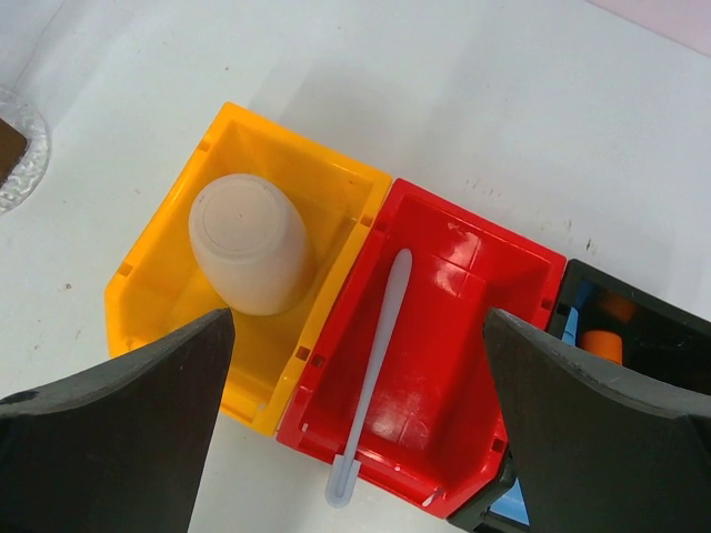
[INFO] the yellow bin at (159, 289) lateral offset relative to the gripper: Left: 13.1 centimetres
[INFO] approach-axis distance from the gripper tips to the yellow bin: 8.8 centimetres
